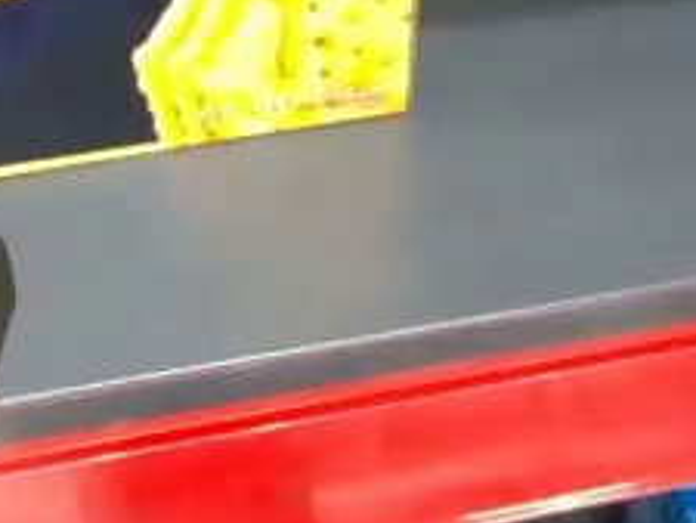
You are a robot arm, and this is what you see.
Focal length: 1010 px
For this image, determine the depth of pixel 450,106. Give it in cm. Answer in a sentence.
=> Pixel 450,106 lies at roughly 26.8 centimeters from the camera.
How much deeper does pixel 521,23 sit in the image than pixel 524,419? Give it in cm. Answer in a sentence.
=> With pixel 524,419 set to zero depth, pixel 521,23 sits at 8.2 centimeters.
Pixel 694,66 and pixel 162,17: which is further from the camera? Answer in a sentence.
=> Between pixel 694,66 and pixel 162,17, the greater distance from the camera belongs to pixel 694,66.
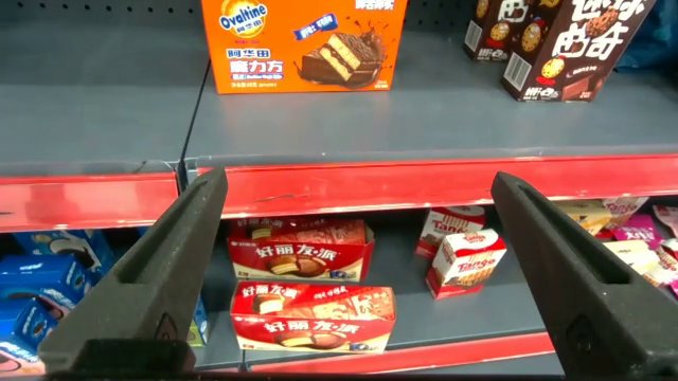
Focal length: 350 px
For this image, determine the depth of pixel 111,191. Give it in cm. Answer in a sentence.
=> Pixel 111,191 lies at roughly 24.2 centimeters from the camera.
How much deeper does pixel 110,234 sit in the image than pixel 253,101? Give it in cm. Answer in a sentence.
=> With pixel 253,101 set to zero depth, pixel 110,234 sits at 29.7 centimeters.
Pixel 420,48 and pixel 135,178: which is further from the camera? Answer in a sentence.
=> Between pixel 420,48 and pixel 135,178, the greater distance from the camera belongs to pixel 420,48.
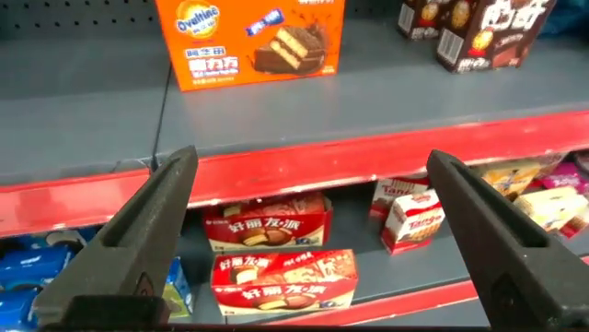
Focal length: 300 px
For this image, determine the depth of pixel 366,202. Give it in cm. Answer in a sentence.
=> Pixel 366,202 lies at roughly 64.3 centimeters from the camera.
How much deeper does pixel 348,233 sit in the image than pixel 504,93? Give it in cm. Answer in a sentence.
=> With pixel 504,93 set to zero depth, pixel 348,233 sits at 29.7 centimeters.
Pixel 248,182 and pixel 262,58: which is further from the camera? Answer in a sentence.
=> Between pixel 248,182 and pixel 262,58, the greater distance from the camera belongs to pixel 262,58.
